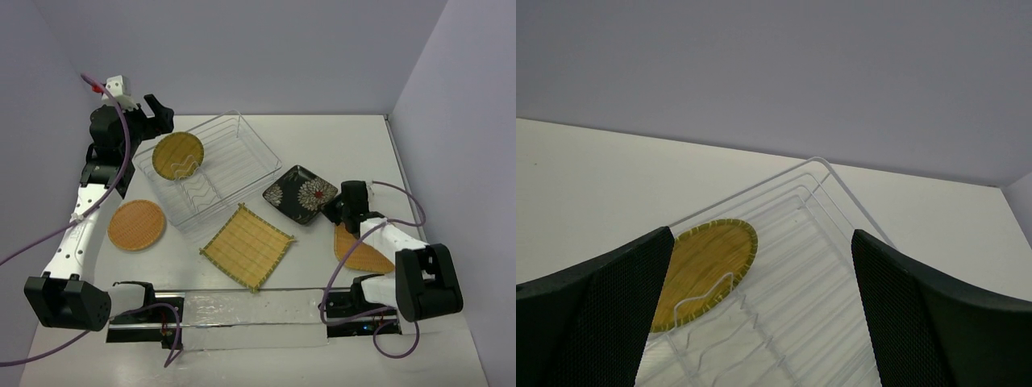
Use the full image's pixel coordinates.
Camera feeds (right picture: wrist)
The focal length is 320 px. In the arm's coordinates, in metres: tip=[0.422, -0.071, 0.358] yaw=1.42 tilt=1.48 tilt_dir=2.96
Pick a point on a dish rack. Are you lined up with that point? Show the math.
Dish rack: pixel (823, 266)
Going straight down, the gripper lands at: (690, 345)
Error right in the picture ≈ 0.204 m
Error up in the picture ≈ 0.137 m
Picture right, in the arm's axes = (cos(yaw), sin(yaw)) = (cos(1.42), sin(1.42)) = (0.150, 0.989)
Picture up, in the arm's axes = (-sin(yaw), cos(yaw)) = (-0.989, 0.150)
Move = error right · picture right + error up · picture up = 0.204 · (0.150, 0.989) + 0.137 · (-0.989, 0.150) = (-0.105, 0.222) m
Target = tip + move = (0.422, -0.071) + (-0.105, 0.222) = (0.317, 0.151) m
Distance to move = √((-0.105)² + 0.222²) = 0.246 m
Lined up (within 0.02 m)? 0.246 ≥ 0.02, so no
